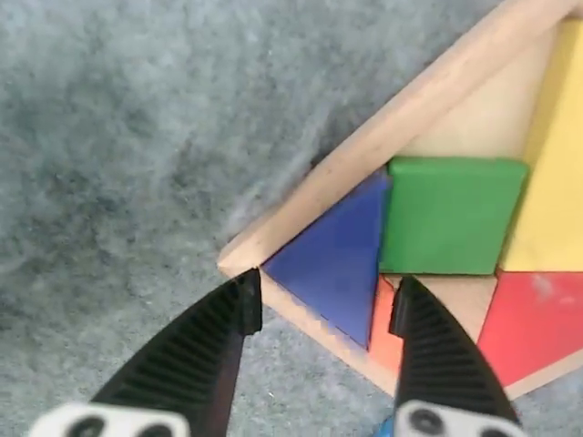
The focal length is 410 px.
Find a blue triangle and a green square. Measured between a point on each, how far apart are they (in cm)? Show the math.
Blue triangle: at (326, 266), depth ≈ 12.8 cm
Green square: at (450, 205), depth ≈ 11.6 cm
Gap across the image ≈ 3.8 cm
Depth gap = 12.8 - 11.6 = 1.2 cm
Distance = sqrt(gap across the image^2 + depth gap^2) = sqrt(3.8^2 + 1.2^2) = 4.0 cm
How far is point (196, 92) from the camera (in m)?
0.112
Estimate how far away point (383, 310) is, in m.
0.136
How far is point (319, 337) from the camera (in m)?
0.143
